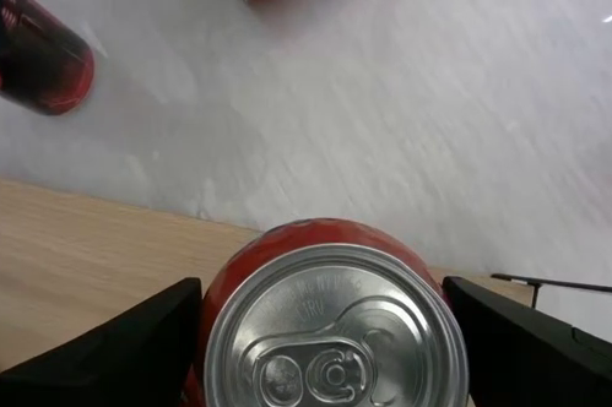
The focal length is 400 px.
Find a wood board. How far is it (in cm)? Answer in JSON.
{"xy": [68, 259], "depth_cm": 23.5}
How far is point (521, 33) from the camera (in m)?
0.235
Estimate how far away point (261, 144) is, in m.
0.262
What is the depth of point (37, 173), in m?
0.296
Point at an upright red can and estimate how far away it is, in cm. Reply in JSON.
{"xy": [331, 331], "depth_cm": 8.1}
